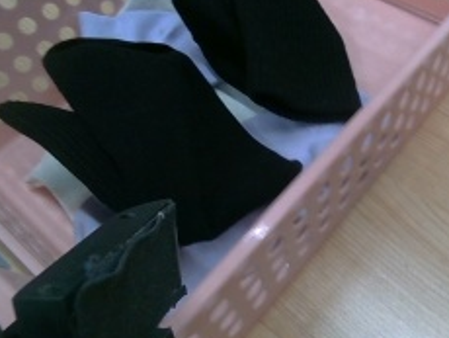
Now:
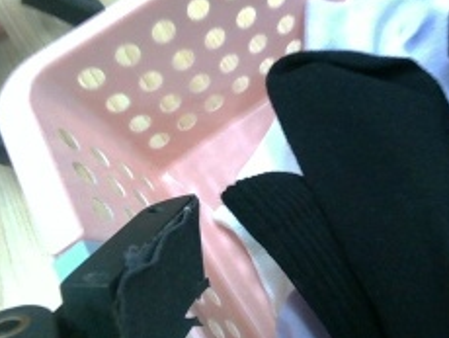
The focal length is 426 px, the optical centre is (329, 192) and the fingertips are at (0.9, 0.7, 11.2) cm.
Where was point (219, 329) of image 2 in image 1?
[17, 229]
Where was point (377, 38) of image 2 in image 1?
[142, 37]
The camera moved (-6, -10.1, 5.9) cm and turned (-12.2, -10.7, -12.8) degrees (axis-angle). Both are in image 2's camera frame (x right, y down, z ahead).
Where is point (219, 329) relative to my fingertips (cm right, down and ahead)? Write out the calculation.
Match in image 1: (17, 229)
Lens distortion: small
With the camera's turn undone = (17, 229) rotated by (12.2, 10.7, 12.8) degrees = (130, 83)
Disparity in y = 83 - 329 = -246 px
Pixels from centre = 83 - 192 = -109 px
Depth = (focal length * move down - pixels from centre * move ahead) / disparity = (426 * (-10.1) - (-109) * 5.9) / (-246) = (-4302.6 - (-643.1)) / (-246) = -3659.5 / (-246) = 14.9 cm
Right of the camera = (x - centre x) * depth / focal length = (219 - 329) * 14.9 / 426 = -3.8 cm
Down from the camera = (y - centre y) * depth / focal length = (329 - 192) * 14.9 / 426 = 4.8 cm
Offset = (right, down, depth) - fingertips = (-3.8, 4.8, 14.9) - (0.9, 0.7, 11.2) = (-4.7, 4.1, 3.7) cm
Between the fingers? no
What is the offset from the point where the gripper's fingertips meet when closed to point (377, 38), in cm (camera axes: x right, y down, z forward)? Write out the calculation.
Match in image 1: (142, 37)
Lens distortion: small
With the camera's turn undone = (142, 37) rotated by (12.2, 10.7, 12.8) degrees = (265, -95)
Disparity in y = -95 - 38 = -133 px
Pixels from centre = -95 - 192 = -287 px
Depth = (focal length * move down - pixels from centre * move ahead) / disparity = (426 * (-10.1) - (-287) * 5.9) / (-133) = (-4302.6 - (-1693.3)) / (-133) = -2609.3 / (-133) = 19.6 cm
Right of the camera = (x - centre x) * depth / focal length = (377 - 329) * 19.6 / 426 = 2.2 cm
Down from the camera = (y - centre y) * depth / focal length = (38 - 192) * 19.6 / 426 = -7.1 cm
Offset = (right, down, depth) - fingertips = (2.2, -7.1, 19.6) - (0.9, 0.7, 11.2) = (1.3, -7.8, 8.4) cm
Between the fingers? no
